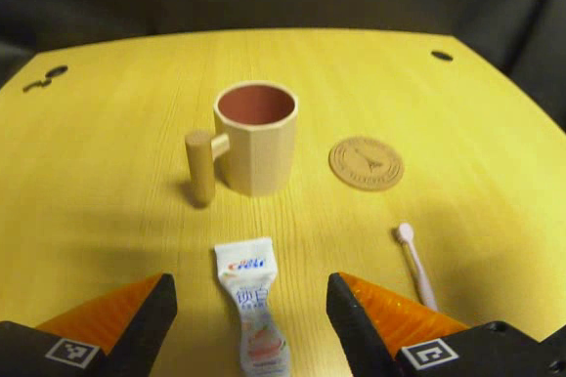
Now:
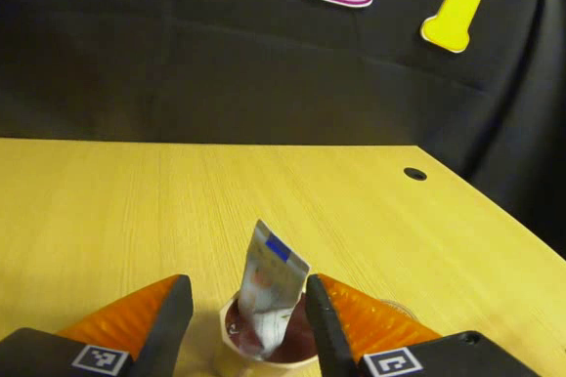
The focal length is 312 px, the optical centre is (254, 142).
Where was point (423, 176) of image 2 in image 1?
[450, 58]
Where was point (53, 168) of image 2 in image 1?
[126, 60]
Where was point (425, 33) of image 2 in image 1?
out of view
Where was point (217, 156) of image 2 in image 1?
[258, 41]
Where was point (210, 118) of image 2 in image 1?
[249, 11]
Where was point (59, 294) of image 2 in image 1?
[122, 130]
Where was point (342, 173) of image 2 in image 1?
[366, 52]
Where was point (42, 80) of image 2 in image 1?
out of view
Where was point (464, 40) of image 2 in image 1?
out of view
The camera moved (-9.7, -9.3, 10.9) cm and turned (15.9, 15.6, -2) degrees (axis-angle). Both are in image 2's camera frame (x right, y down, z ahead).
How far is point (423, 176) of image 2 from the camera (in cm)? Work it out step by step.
Match in image 1: (450, 58)
Lens distortion: too large to triangulate
Estimated depth ≈ 58.2 cm
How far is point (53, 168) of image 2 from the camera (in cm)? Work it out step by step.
Match in image 1: (126, 60)
Lens distortion: too large to triangulate
Estimated depth ≈ 41.1 cm
